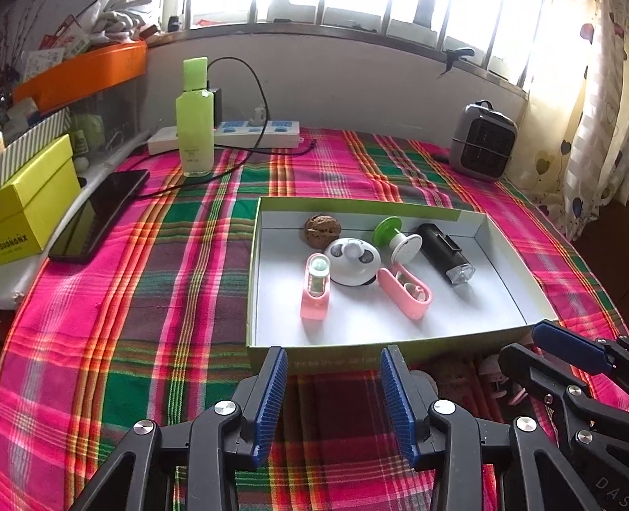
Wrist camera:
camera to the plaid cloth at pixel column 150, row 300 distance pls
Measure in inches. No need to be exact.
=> 7
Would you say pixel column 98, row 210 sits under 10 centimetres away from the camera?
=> no
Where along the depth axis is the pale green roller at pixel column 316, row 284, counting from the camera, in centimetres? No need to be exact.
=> 19
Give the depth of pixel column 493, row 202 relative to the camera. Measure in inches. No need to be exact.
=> 15
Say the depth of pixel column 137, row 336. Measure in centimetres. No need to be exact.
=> 17
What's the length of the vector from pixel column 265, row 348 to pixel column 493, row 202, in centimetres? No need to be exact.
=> 42
